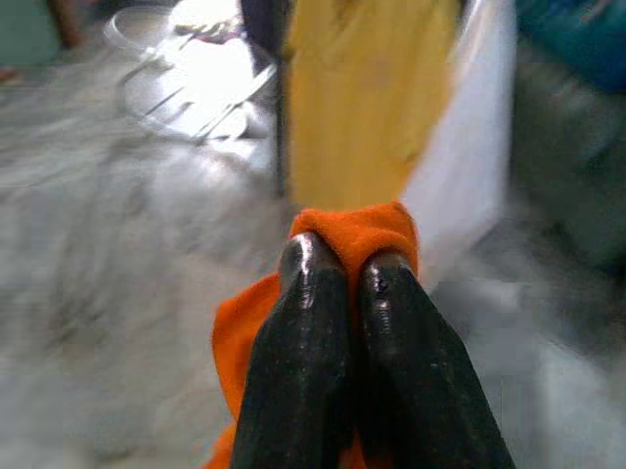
Quick sanity check: the point at (x=591, y=95) more than 0.4 m out from the camera? Write 1 for yes and 0 for no.
Answer: 1
what depth is the point at (x=115, y=273) at
[m] Leave out the unit.
Answer: 1.003
Depth of the point at (x=603, y=102) minus depth of the point at (x=402, y=312), in m? Leave out the unit.
Answer: 0.866
need distance the point at (x=556, y=286) to the point at (x=591, y=95)
[m] Leave out the unit.
Answer: 0.491
depth from camera for the point at (x=556, y=286)
[m] Leave out the unit.
Answer: 1.037
